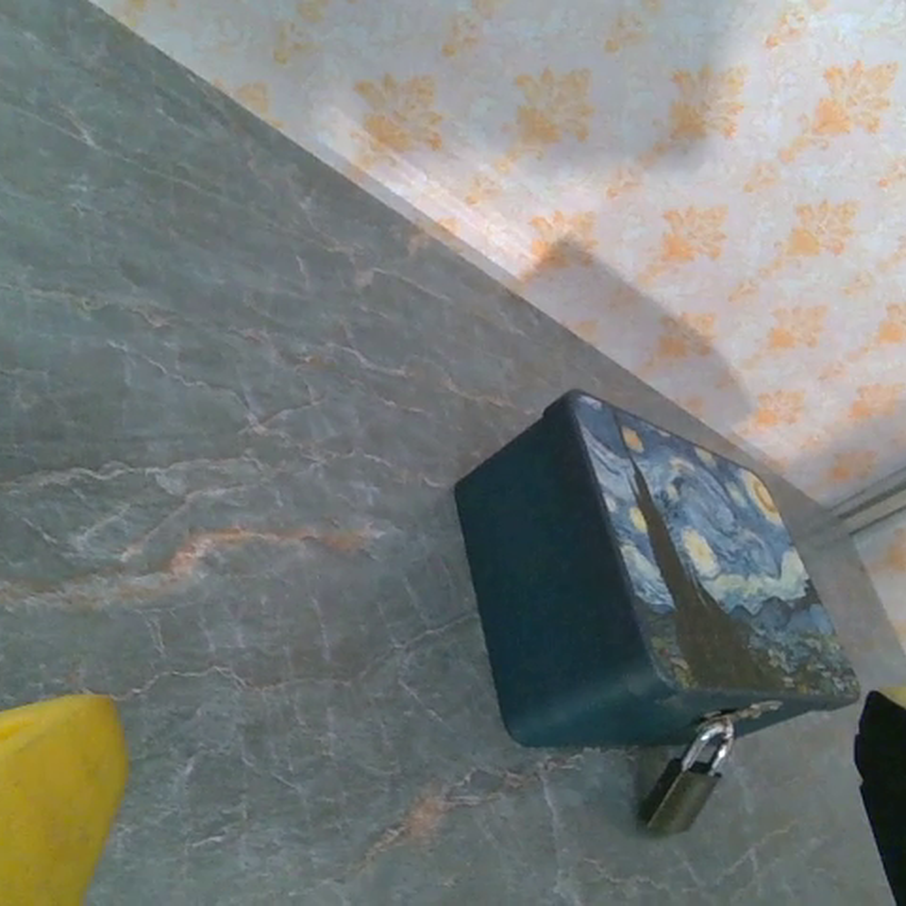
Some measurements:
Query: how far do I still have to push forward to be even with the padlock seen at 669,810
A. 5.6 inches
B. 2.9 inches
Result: A.
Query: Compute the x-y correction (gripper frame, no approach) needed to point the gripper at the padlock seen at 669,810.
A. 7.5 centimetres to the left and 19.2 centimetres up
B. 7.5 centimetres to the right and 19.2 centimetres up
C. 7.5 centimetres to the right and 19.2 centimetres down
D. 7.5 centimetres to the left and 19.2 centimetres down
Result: C.
